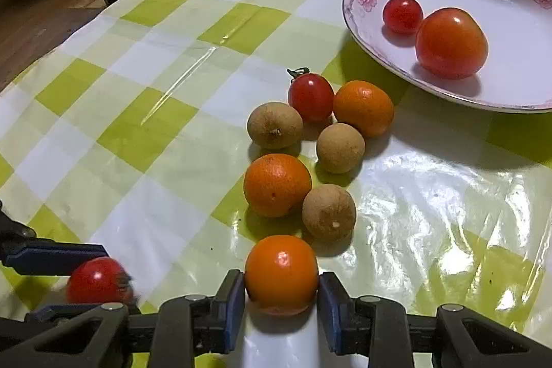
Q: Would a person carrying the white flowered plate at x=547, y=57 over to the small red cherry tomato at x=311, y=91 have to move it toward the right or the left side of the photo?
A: left
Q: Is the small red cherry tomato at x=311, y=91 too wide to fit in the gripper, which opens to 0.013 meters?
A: yes
